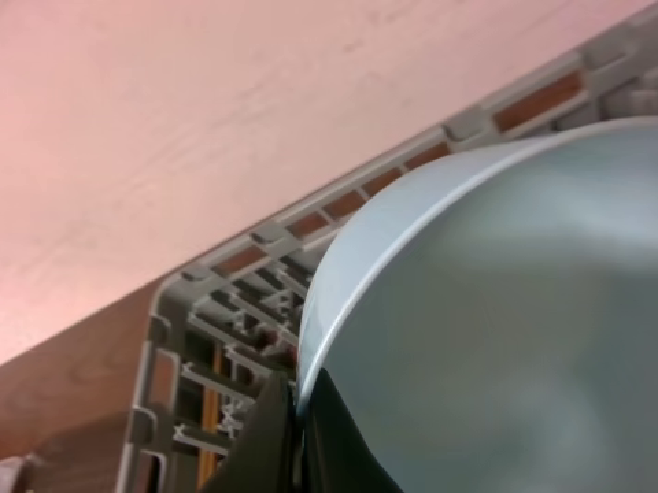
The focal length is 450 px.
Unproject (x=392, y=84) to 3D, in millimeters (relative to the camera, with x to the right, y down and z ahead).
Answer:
(63, -163, 453)

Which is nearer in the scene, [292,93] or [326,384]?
[326,384]

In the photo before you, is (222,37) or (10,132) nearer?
(222,37)

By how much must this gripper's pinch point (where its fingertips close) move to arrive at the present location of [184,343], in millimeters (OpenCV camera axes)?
(-142, 66, 356)

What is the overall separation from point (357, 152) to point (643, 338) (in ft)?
1.31

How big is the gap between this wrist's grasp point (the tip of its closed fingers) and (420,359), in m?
0.07

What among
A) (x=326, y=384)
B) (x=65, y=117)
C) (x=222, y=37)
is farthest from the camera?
(x=65, y=117)

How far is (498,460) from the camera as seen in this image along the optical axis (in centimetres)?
15.0

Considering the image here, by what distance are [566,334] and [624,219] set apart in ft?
0.14

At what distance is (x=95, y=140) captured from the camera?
47.3 cm

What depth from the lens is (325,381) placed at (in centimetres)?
8.6

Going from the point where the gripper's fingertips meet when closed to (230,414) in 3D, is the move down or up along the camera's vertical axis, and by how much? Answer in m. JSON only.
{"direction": "down", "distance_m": 0.127}

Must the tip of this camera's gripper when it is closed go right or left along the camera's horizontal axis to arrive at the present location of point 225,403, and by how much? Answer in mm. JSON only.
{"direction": "left", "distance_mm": 95}

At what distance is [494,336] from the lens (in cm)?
15.3

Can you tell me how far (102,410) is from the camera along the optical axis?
0.58 meters

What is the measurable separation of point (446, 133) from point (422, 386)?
0.24m

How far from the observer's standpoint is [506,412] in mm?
153

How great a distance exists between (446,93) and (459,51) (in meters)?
0.04

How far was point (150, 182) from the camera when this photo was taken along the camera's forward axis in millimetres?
524

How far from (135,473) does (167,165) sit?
12.74 inches

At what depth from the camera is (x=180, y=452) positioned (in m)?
0.39

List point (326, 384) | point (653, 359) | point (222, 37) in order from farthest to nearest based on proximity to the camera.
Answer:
point (222, 37), point (653, 359), point (326, 384)

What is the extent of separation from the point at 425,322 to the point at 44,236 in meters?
0.61

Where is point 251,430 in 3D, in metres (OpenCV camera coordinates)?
(-0.012, 0.028, 0.066)

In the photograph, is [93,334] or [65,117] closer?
[65,117]

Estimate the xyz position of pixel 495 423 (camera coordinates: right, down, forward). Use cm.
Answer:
(5.5, 5.9, 15.3)

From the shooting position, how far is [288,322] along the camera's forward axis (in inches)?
17.20
